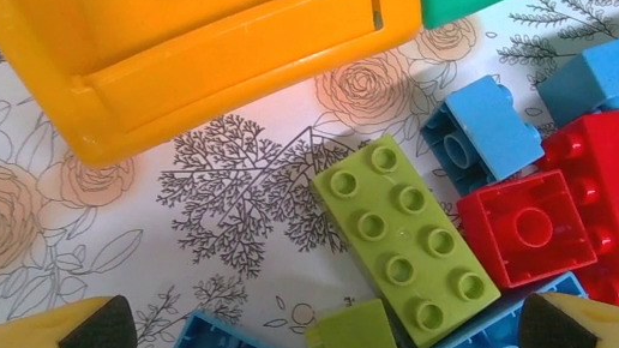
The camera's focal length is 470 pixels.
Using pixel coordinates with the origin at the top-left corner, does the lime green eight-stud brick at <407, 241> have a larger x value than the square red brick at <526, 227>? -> no
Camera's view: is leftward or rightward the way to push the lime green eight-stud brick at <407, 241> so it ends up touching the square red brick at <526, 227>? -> rightward
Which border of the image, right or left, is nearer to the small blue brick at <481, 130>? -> right
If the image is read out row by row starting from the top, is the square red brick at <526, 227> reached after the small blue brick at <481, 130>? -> yes
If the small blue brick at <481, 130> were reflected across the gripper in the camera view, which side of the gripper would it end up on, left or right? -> left
